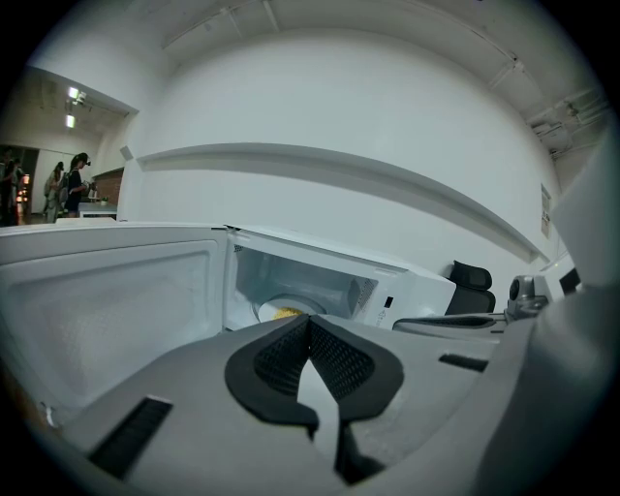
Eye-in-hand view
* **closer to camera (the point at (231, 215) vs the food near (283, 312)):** The food near (283, 312)
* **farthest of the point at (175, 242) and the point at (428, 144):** The point at (428, 144)
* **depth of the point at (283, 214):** 98 centimeters
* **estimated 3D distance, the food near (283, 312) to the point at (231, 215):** 96 centimeters
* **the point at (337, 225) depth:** 94 centimeters
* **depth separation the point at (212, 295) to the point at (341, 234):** 70 centimeters
